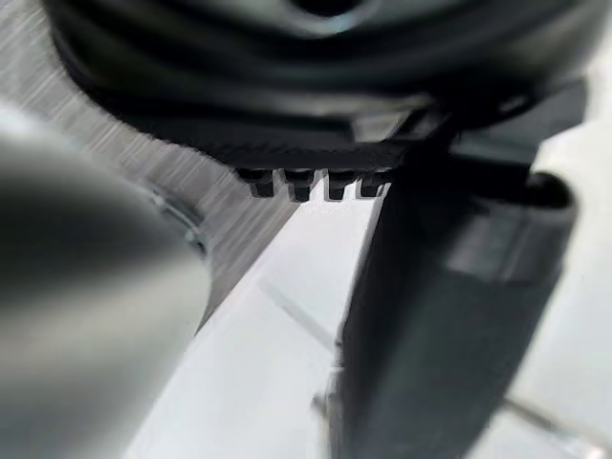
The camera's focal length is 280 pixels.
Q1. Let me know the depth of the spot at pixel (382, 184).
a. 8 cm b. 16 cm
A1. a.

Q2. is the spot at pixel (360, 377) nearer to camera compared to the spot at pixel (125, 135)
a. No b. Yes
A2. b.

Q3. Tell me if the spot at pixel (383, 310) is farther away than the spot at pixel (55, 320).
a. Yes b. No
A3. b.

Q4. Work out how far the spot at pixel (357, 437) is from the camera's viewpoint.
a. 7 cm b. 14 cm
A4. a.

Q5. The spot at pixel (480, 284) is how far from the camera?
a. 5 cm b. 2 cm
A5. a.

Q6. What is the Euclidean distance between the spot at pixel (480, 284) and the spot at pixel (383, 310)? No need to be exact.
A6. 2 cm

